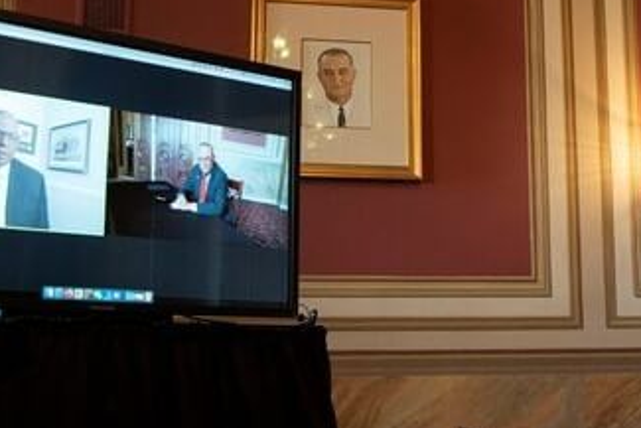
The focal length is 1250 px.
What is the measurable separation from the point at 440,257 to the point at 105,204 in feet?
7.81

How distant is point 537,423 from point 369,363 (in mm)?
728

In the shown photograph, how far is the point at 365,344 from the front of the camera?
5.01m

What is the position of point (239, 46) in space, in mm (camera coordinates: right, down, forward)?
(-326, -679, 5091)

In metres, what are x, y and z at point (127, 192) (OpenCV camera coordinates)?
(-0.45, -0.05, 2.99)

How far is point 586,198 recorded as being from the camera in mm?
5243

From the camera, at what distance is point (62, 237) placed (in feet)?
9.43

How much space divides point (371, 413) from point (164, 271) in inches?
82.7

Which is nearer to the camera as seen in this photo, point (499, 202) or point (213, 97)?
point (213, 97)

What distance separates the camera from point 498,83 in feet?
17.2

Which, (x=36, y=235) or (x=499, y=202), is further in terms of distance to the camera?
(x=499, y=202)

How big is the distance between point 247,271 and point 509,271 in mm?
2179

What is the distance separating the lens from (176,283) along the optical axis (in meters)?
3.07

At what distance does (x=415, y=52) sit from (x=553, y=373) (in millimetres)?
1444

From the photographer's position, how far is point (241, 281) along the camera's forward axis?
125 inches

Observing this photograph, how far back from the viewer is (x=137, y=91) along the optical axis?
306cm

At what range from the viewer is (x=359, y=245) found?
5.05 meters

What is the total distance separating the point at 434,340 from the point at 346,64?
1180 millimetres

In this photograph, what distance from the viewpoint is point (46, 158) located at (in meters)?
2.88

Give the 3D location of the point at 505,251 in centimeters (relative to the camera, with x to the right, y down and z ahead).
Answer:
(77, 16, 516)
